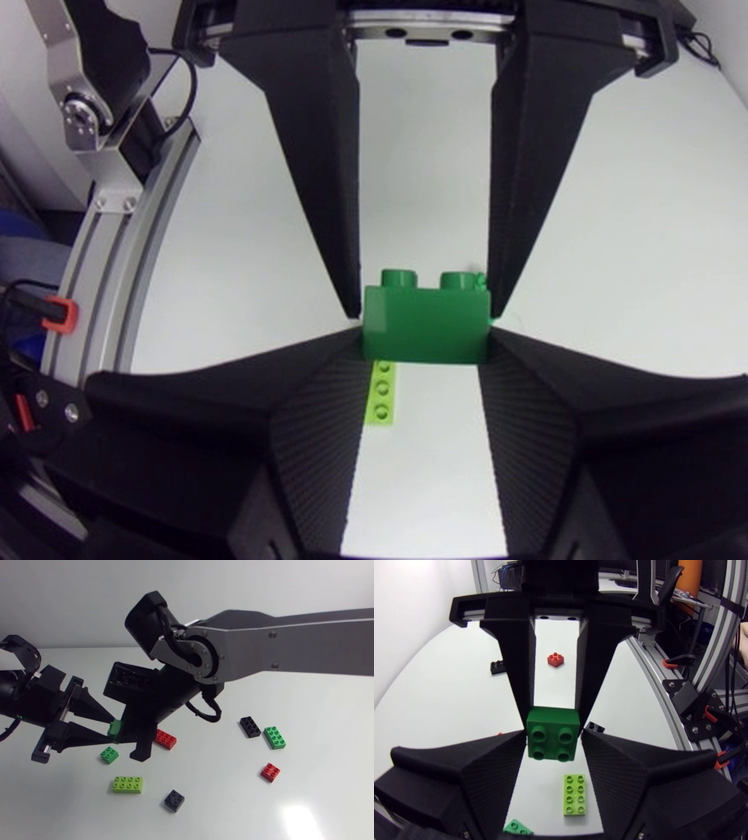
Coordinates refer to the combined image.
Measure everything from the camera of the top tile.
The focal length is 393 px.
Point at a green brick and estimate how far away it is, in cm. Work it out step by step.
Location: (430, 320)
Endpoints: (363, 315), (493, 319)
Size in pixels = sqrt((493 - 363)^2 + (319 - 315)^2) = 130 px
Actual size ≈ 3.3 cm
Depth = focal length * actual size / size in pixels = 393 * 3.3 / 130 = 10.0 cm
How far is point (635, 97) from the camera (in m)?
0.487
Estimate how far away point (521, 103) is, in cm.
9.1
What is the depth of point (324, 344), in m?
0.078
